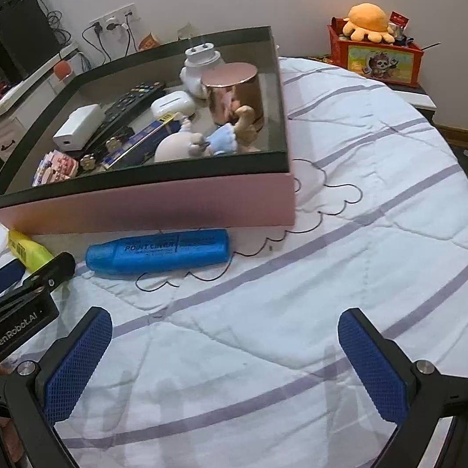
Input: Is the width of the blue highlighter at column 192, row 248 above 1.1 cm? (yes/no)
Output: yes
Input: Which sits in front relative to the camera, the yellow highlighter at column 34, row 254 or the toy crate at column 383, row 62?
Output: yellow highlighter
